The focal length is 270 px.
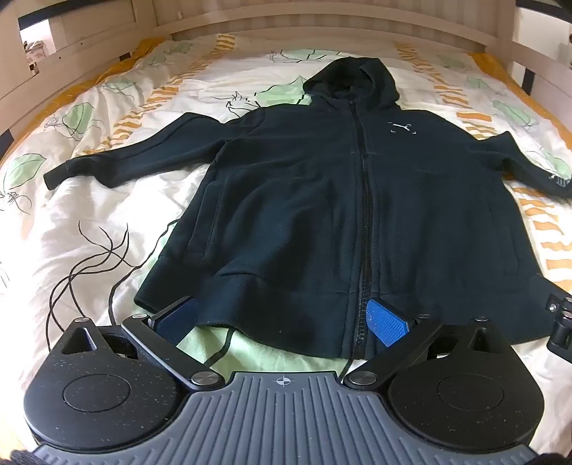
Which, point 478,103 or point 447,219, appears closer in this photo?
point 447,219

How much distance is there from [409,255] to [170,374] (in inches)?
8.80

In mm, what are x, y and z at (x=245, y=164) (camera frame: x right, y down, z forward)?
(-53, -104, 364)

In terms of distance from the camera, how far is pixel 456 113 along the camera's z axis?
0.465 metres

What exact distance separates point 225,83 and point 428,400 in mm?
788

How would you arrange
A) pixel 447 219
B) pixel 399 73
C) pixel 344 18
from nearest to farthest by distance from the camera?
pixel 447 219 < pixel 399 73 < pixel 344 18

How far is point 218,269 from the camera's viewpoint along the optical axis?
0.781ft

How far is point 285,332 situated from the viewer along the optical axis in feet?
0.641

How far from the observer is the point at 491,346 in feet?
0.219

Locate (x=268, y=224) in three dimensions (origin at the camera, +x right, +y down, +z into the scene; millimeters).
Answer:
(-15, -15, 279)

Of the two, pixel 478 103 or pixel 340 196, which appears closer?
pixel 340 196

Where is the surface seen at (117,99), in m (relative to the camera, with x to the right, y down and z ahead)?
(-0.492, -0.410, 0.597)

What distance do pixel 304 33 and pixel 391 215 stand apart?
118.5 centimetres

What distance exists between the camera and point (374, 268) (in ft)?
0.736

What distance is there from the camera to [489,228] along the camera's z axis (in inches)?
9.45

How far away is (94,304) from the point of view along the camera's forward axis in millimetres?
172

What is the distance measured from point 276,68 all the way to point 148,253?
0.637 metres

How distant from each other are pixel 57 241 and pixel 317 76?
23.45 inches

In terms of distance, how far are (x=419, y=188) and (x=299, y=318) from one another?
8.56 inches

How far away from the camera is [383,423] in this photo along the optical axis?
0.145 ft

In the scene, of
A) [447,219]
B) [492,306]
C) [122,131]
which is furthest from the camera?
[122,131]

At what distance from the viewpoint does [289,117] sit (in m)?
0.448

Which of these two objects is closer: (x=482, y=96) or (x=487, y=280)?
(x=487, y=280)
